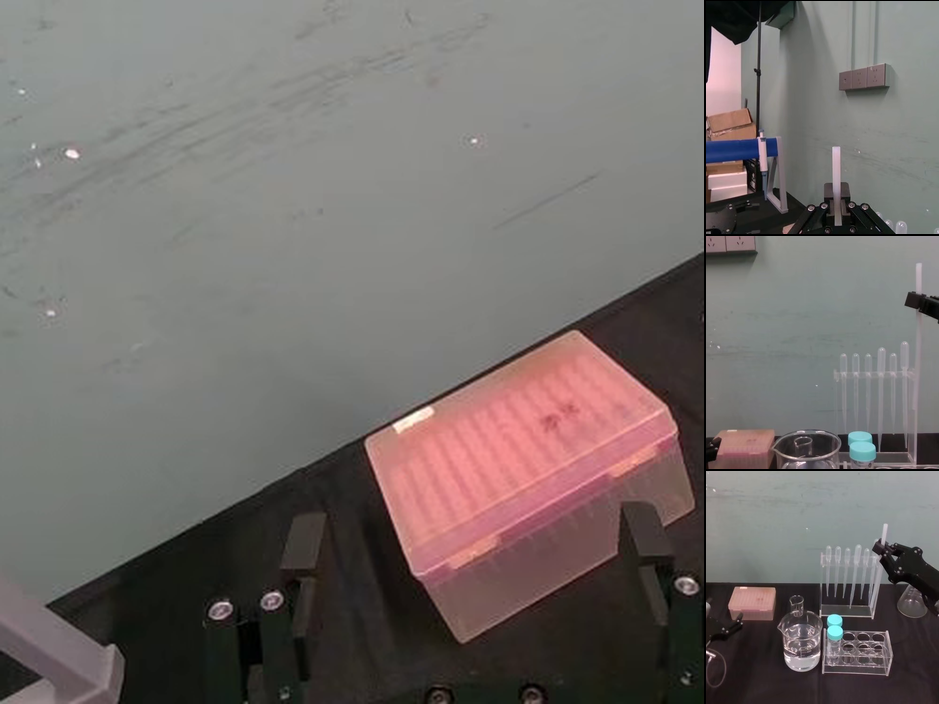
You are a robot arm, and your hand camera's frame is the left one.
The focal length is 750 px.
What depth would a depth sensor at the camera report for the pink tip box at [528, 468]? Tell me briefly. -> The pink tip box at [528, 468] sits about 293 millimeters away.
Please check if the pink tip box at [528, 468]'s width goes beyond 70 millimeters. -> yes
